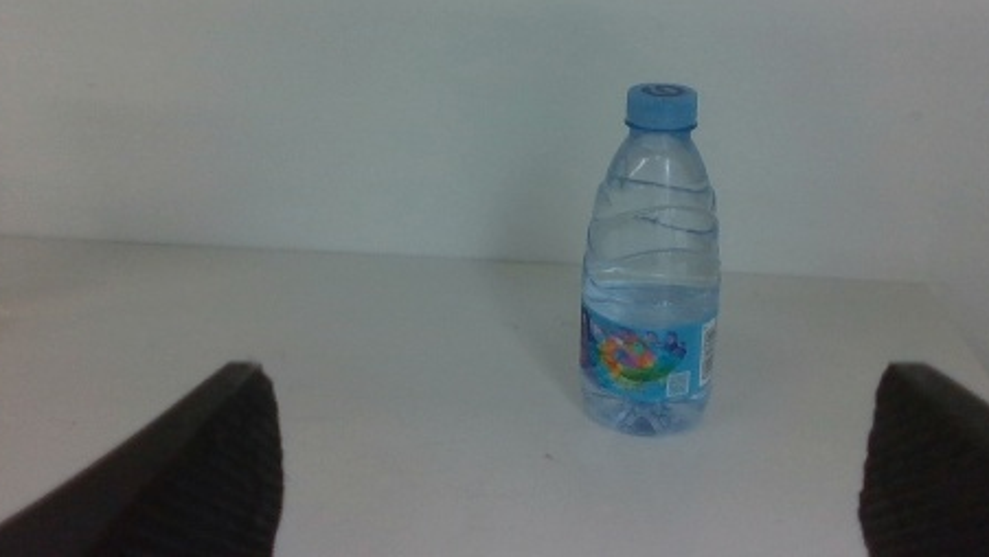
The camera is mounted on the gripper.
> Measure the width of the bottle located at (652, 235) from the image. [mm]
63
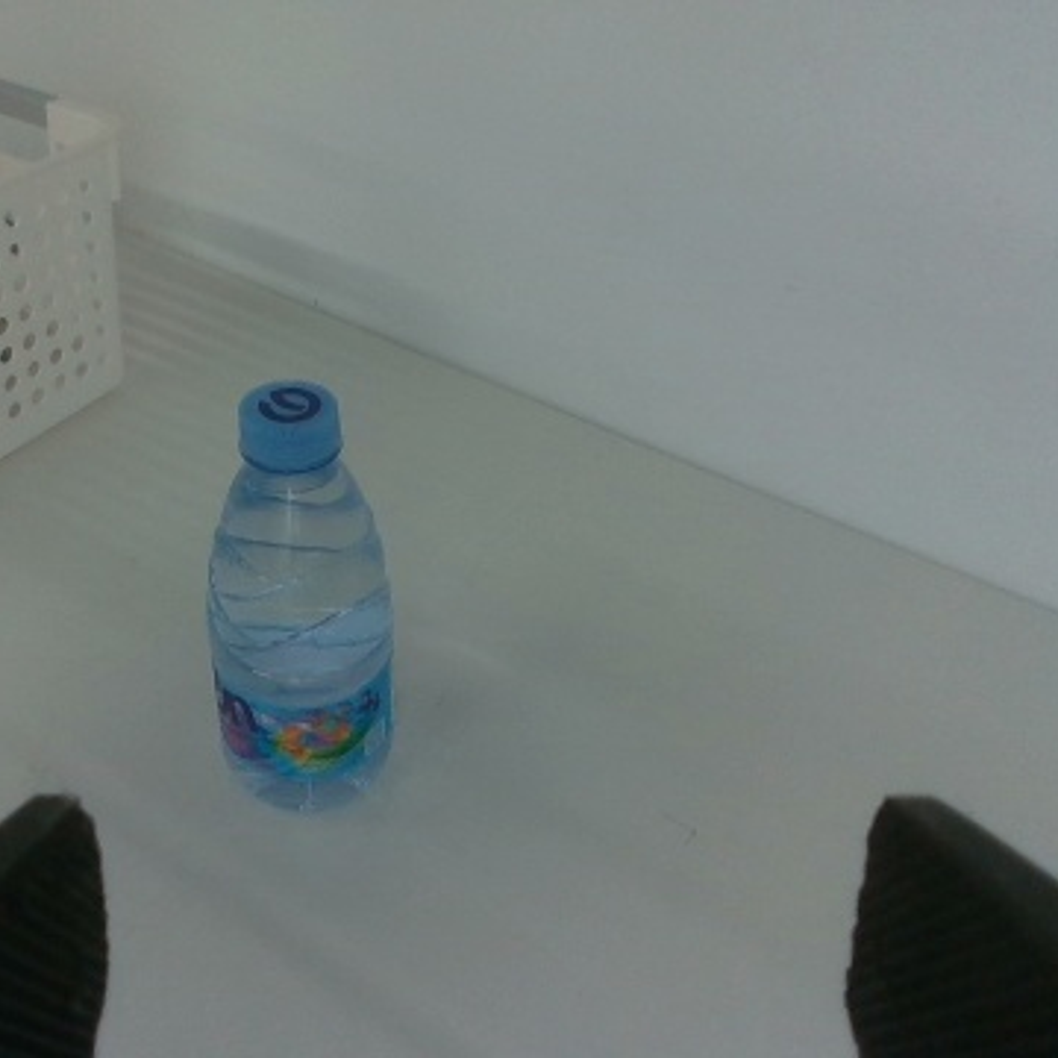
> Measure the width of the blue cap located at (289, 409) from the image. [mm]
30
